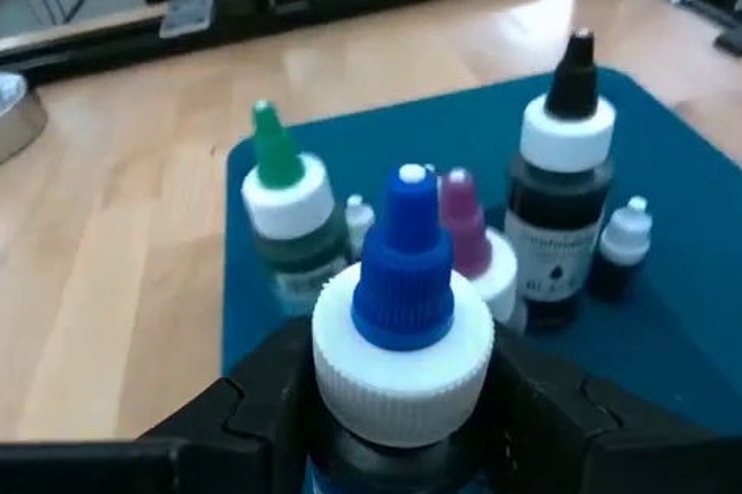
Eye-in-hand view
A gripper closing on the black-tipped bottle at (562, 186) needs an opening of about 3.0 centimeters.
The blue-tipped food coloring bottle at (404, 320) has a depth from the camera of 7.6 centimeters.
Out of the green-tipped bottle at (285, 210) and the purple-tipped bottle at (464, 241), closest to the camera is the purple-tipped bottle.
